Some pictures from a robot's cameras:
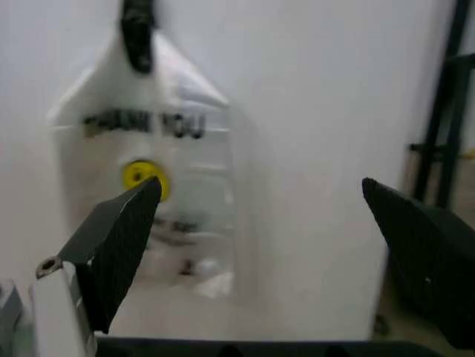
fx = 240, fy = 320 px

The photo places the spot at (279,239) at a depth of 506 mm.
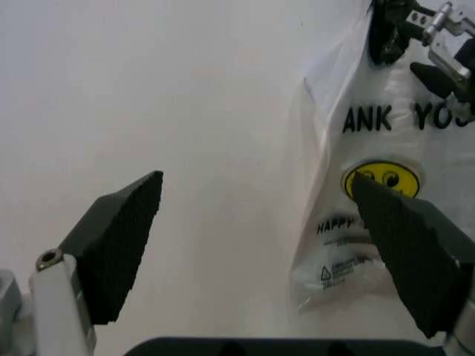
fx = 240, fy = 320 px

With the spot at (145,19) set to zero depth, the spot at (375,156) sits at 53 mm.
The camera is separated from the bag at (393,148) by 383 mm.
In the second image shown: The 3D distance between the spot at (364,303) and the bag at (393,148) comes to 239 mm.
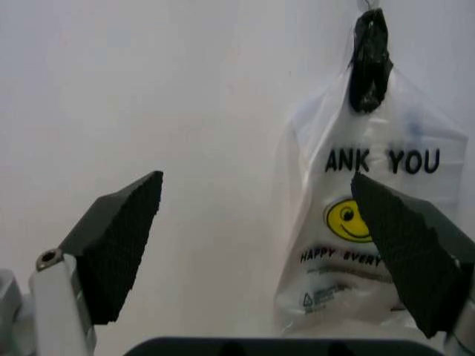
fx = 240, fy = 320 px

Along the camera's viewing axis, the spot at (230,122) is 404 mm out.
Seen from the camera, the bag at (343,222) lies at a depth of 436 mm.
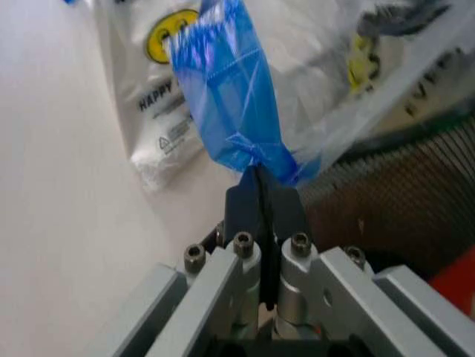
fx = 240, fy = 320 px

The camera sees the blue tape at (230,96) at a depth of 136 mm.
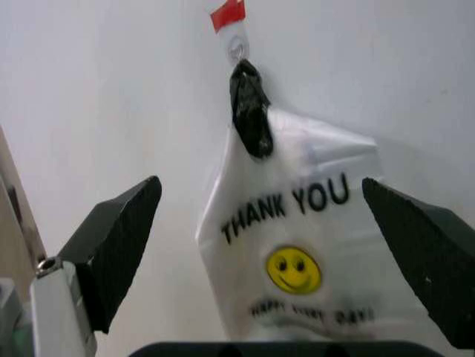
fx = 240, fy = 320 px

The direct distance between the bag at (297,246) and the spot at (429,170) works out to 188 mm.
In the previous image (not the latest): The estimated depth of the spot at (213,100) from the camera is 140 mm.
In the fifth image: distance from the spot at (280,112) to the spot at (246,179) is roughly 106 mm
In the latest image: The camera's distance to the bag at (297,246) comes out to 369 mm.
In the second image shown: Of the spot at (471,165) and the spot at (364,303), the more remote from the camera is the spot at (364,303).
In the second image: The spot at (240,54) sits 361 mm from the camera.
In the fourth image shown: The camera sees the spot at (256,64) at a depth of 131 mm.
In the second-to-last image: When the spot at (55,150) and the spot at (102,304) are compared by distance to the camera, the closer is the spot at (55,150).
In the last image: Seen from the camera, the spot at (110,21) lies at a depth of 487 mm.
